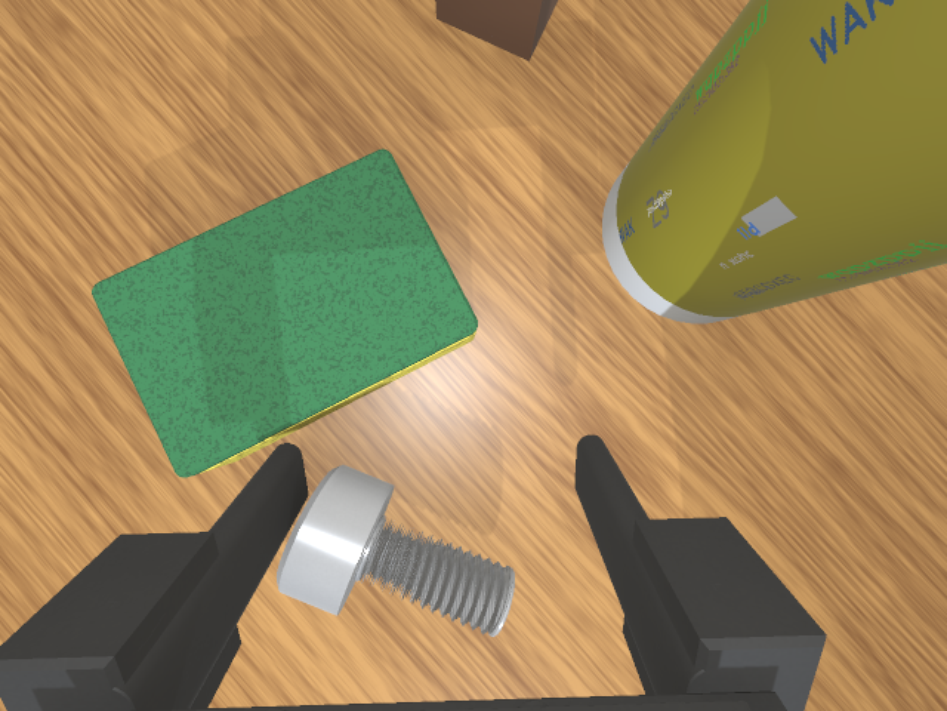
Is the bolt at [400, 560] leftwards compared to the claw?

Yes

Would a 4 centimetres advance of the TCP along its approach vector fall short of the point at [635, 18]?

Yes

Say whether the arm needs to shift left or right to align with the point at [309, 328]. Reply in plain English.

Compared with the jaws, the point at [309, 328] is off to the left.

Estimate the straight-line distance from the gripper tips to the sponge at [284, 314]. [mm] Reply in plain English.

The gap between the jaw tips and the sponge at [284, 314] is about 64 millimetres.

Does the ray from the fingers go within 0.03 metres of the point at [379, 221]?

No

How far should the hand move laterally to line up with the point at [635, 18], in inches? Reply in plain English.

For the fingers to line up with the point at [635, 18], the hand should shift 2.9 inches right.

